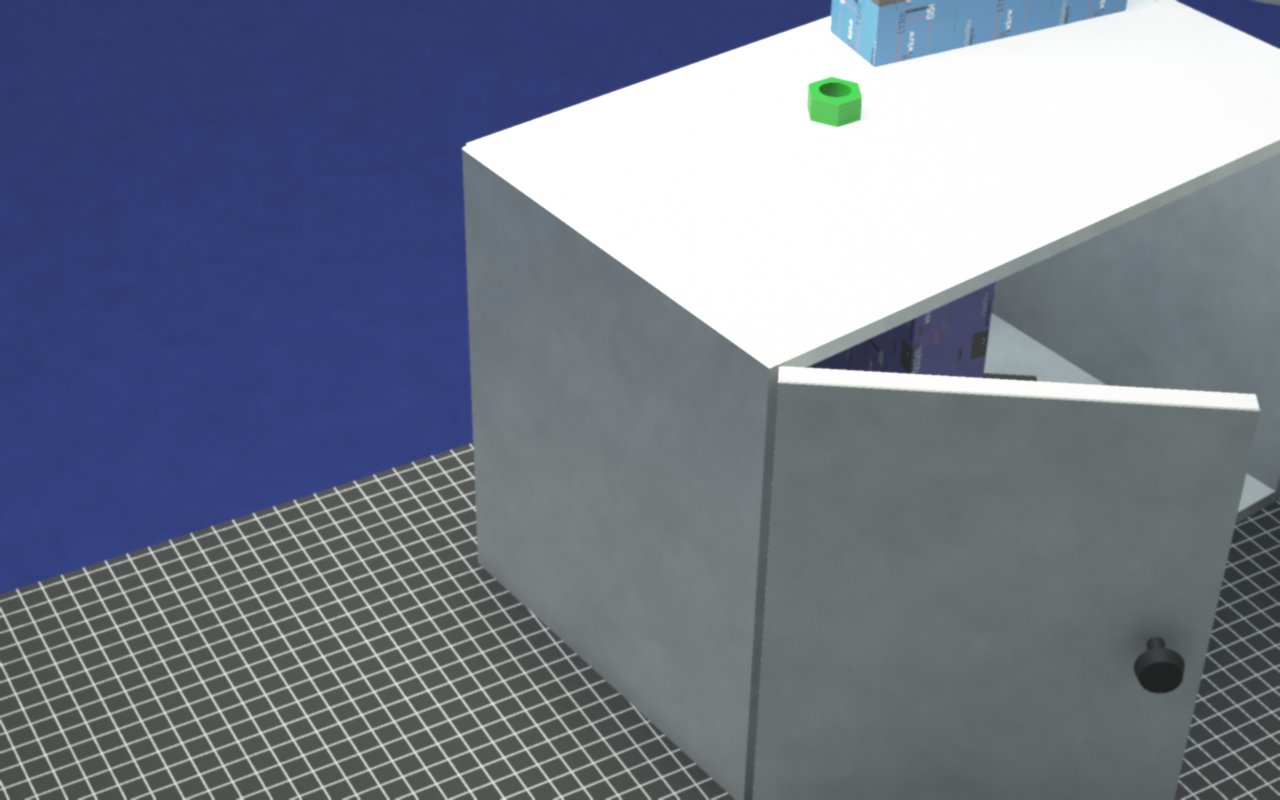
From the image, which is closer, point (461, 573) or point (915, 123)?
point (915, 123)

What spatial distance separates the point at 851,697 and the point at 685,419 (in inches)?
7.51

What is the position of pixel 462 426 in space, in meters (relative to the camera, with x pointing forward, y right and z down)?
(3.200, -0.257, 0.038)

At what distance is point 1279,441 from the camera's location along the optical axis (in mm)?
1580

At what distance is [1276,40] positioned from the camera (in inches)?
166.89

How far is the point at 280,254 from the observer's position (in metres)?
3.569

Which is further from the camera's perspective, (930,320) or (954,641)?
(930,320)

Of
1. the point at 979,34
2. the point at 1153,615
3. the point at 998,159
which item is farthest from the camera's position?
the point at 979,34

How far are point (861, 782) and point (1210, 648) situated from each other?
302 mm

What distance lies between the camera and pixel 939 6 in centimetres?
143.6

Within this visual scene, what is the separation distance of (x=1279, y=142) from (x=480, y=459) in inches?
21.73

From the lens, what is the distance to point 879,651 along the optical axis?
49.55 inches

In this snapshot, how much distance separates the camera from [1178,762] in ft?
4.232

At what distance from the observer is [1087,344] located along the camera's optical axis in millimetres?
1706

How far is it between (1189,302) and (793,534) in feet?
1.708

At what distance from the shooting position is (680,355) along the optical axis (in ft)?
4.034

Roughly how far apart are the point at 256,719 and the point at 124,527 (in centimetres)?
165.6

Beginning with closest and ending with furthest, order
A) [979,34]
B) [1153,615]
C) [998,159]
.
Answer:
[1153,615]
[998,159]
[979,34]

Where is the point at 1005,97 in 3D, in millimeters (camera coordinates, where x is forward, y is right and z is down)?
(1411, 233, -193)

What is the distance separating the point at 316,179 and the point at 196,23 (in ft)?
2.146

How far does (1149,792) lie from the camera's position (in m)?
1.306

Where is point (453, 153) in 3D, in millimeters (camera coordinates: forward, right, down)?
(3842, -324, -428)

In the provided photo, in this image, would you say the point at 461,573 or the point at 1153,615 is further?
the point at 461,573
